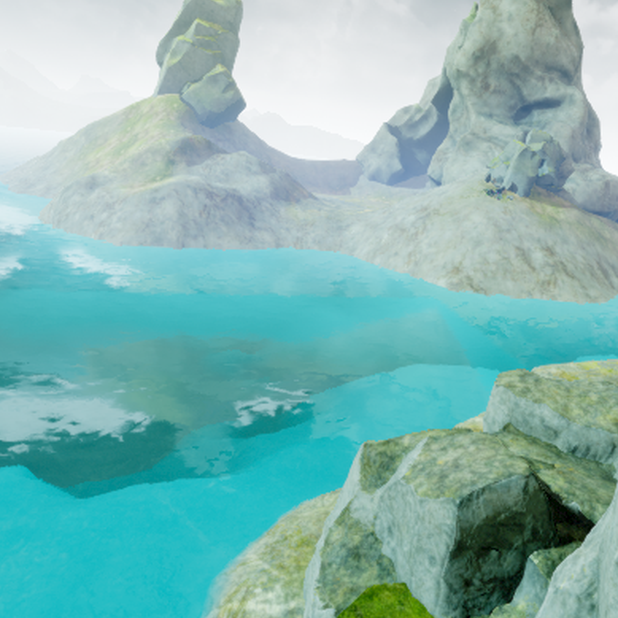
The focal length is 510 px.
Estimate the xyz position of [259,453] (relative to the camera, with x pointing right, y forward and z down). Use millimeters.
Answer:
(-1636, 18628, 5180)

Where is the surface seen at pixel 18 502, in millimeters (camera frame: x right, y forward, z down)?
(-7073, 13880, 4831)

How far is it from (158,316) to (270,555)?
87.8ft

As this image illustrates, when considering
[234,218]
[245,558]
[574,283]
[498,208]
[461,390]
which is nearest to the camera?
[245,558]

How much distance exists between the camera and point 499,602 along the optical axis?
6328 mm

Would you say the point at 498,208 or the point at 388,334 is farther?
the point at 498,208

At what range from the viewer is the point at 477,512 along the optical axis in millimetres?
6207

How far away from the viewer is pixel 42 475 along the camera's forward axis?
22492mm

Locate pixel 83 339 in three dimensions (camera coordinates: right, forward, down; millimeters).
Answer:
(-13892, 34696, 1928)

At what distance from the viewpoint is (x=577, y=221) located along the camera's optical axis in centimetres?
4031

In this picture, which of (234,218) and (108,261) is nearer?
(108,261)

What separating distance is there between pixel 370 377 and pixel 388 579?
17582 mm

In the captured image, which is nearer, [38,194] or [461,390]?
[461,390]

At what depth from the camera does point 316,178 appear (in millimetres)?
70712

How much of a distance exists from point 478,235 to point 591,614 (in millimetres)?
35608

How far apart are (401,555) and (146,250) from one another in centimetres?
3698

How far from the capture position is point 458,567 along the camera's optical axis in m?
6.29

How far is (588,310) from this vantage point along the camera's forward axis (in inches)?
1319

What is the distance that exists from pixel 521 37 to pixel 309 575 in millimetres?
53595

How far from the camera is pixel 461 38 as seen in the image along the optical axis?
54.8m

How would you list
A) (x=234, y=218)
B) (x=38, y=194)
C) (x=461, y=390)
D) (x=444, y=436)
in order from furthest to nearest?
(x=38, y=194), (x=234, y=218), (x=461, y=390), (x=444, y=436)

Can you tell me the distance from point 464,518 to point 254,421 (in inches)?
763

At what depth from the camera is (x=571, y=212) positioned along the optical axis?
40981 mm
